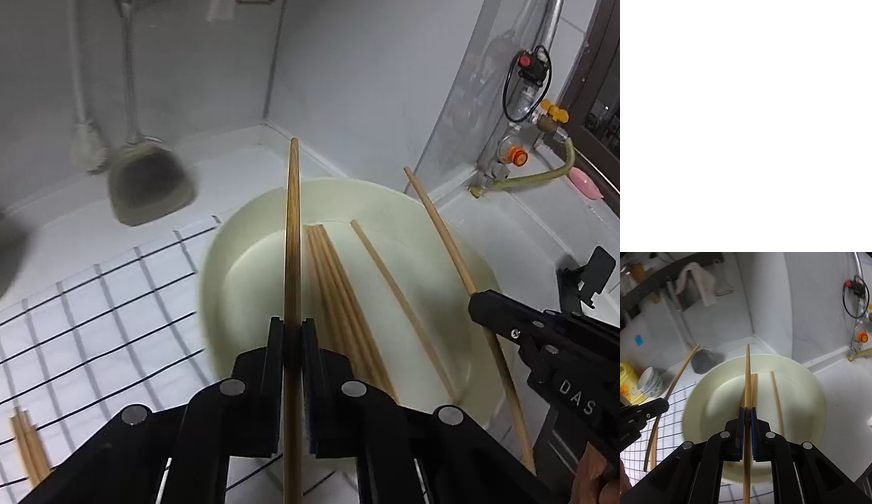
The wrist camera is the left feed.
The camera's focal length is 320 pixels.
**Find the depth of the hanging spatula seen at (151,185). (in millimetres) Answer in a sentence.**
The depth of the hanging spatula seen at (151,185) is 308 mm.

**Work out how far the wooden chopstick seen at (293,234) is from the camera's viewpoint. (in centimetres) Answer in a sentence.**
In camera coordinates, the wooden chopstick seen at (293,234) has a depth of 17.1 cm.

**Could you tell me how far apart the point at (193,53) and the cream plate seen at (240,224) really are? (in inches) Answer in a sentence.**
The point at (193,53) and the cream plate seen at (240,224) sit about 9.3 in from each other.

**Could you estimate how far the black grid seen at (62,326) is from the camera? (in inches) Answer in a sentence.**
Relative to the camera, the black grid seen at (62,326) sits at a depth of 8.9 in.

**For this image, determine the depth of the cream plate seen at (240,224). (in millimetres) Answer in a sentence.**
Measured from the camera, the cream plate seen at (240,224) is 283 mm away.

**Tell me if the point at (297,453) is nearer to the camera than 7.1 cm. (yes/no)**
no

